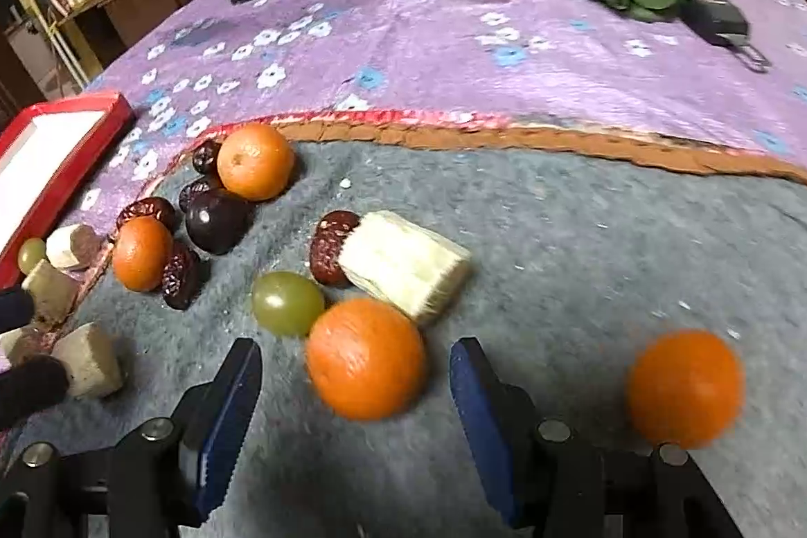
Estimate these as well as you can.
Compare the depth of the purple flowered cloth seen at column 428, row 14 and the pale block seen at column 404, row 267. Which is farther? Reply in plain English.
It would be the purple flowered cloth.
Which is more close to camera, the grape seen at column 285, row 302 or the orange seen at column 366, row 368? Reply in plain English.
The orange is in front.
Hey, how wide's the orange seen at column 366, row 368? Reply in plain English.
I'd say 1.4in.
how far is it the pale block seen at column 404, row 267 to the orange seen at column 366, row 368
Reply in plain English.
Looks like 1.3in.
